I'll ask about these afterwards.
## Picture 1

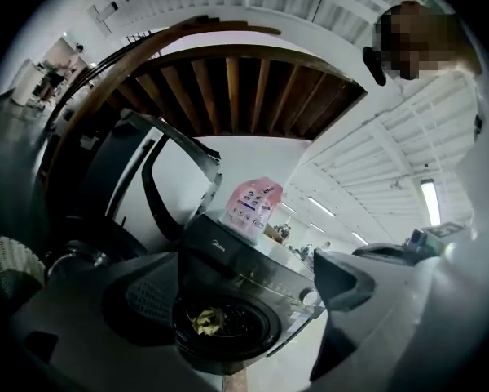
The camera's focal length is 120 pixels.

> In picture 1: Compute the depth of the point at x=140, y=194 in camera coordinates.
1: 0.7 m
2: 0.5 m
2: 0.5 m
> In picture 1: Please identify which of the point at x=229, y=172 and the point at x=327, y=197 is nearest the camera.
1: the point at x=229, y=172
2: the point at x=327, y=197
1: the point at x=229, y=172
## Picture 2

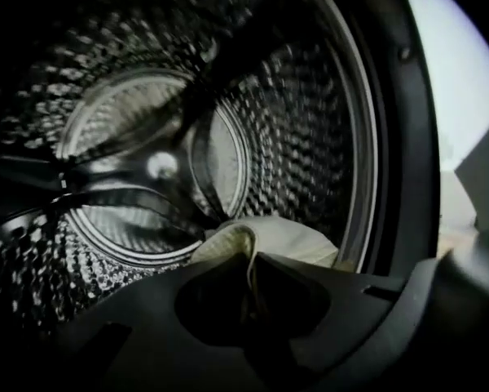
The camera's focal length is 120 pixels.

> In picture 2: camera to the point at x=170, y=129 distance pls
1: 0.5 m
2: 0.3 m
2: 0.3 m
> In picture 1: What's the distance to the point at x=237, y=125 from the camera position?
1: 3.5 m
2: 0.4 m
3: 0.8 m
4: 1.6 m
4: 1.6 m
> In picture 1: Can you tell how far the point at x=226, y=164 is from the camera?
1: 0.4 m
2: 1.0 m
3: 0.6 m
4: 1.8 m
4: 1.8 m
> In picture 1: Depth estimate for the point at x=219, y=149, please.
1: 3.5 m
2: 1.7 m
2: 1.7 m
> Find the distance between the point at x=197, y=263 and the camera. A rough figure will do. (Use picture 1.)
0.4 m
